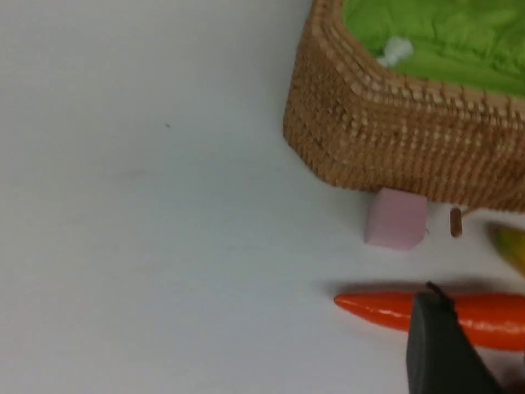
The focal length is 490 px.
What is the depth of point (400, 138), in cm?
32.0
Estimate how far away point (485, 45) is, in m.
0.437
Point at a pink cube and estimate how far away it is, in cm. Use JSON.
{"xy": [395, 230], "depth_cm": 34.8}
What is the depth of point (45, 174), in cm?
35.7
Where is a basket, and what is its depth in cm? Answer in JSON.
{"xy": [475, 148], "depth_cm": 32.4}
